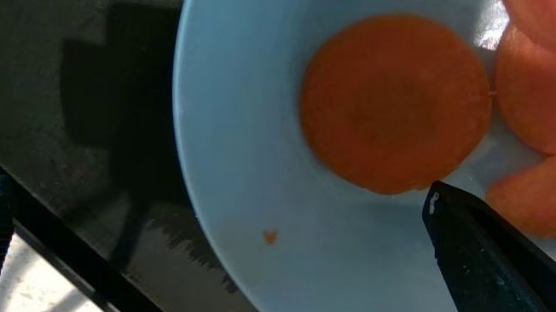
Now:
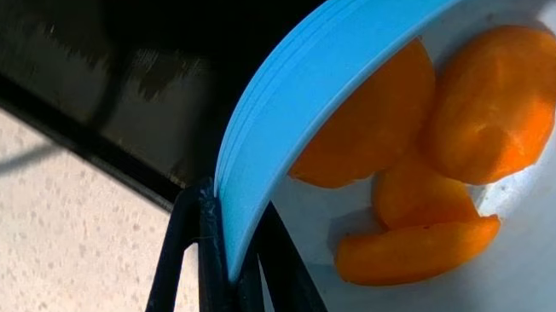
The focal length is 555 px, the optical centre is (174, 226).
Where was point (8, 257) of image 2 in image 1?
out of view
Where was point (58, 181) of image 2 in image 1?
out of view
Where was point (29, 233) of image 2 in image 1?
out of view
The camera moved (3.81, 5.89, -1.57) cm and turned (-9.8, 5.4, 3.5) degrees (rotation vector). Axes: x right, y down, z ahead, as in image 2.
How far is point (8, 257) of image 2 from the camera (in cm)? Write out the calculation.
Match in image 1: out of view, so can't triangulate
Depth by eye: about 30.0 cm
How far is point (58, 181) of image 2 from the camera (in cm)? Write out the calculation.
Match in image 1: out of view, so can't triangulate
Depth by eye: about 25.8 cm
